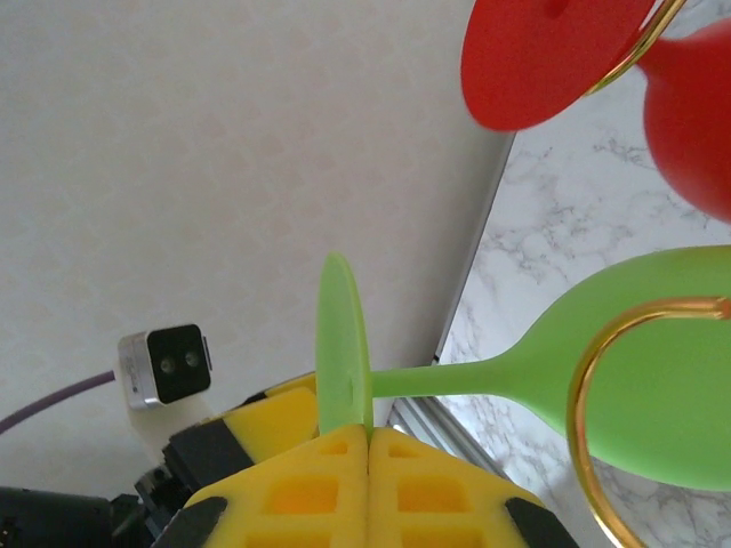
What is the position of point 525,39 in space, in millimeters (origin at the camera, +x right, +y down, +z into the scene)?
(48, -71, 133)

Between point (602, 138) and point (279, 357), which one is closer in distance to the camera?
point (602, 138)

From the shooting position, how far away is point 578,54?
113mm

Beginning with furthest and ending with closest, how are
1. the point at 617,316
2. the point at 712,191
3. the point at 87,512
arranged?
1. the point at 87,512
2. the point at 712,191
3. the point at 617,316

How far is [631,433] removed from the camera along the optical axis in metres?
0.13

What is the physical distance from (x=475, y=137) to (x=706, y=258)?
0.59 meters

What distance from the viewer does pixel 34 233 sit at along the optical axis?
0.51 m

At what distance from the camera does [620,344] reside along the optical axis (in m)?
0.13

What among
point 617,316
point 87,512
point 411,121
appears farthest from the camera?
point 411,121

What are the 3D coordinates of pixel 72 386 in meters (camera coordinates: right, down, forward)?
(-0.369, 0.137, 0.562)

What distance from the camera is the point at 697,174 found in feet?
0.55

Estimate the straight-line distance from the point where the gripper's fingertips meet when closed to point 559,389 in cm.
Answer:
6.6

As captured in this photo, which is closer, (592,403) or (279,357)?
(592,403)

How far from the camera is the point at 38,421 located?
0.57 m

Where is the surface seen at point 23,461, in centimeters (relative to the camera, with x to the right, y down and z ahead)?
(-44.0, 23.7, 57.4)

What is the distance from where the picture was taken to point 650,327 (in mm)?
125

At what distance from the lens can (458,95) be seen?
0.65m

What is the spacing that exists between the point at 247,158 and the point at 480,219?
1.145ft

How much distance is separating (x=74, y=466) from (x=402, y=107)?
2.172 ft

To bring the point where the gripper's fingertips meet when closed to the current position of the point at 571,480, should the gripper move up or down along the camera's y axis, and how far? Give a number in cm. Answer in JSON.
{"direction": "down", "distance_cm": 16.1}

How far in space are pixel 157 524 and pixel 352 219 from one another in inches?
19.18

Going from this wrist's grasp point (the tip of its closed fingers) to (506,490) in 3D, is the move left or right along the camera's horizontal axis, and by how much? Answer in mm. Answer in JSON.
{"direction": "right", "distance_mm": 20}

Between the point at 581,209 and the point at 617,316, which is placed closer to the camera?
the point at 617,316

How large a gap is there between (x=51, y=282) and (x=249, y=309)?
0.24m

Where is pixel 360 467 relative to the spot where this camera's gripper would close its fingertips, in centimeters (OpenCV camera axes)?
(-0.1, -0.5, -2.0)

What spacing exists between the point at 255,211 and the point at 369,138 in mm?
187

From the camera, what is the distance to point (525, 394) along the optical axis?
13.2cm
